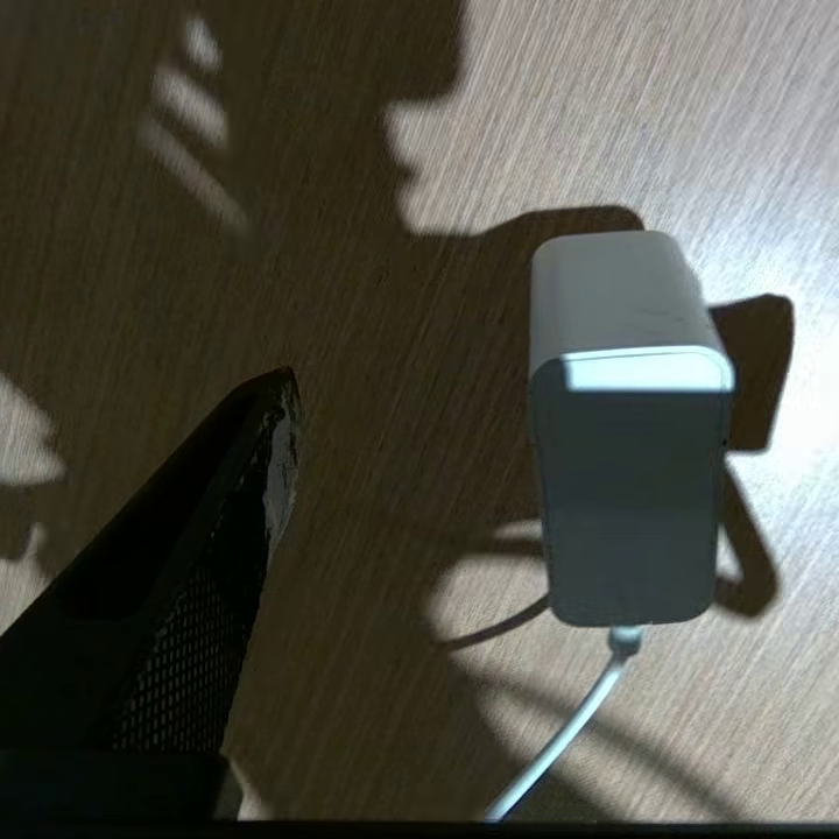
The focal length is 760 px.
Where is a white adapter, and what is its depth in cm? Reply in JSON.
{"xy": [633, 371], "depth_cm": 10.0}
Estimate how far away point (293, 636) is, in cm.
18.1
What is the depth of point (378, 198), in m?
0.150
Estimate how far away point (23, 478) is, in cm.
17.3
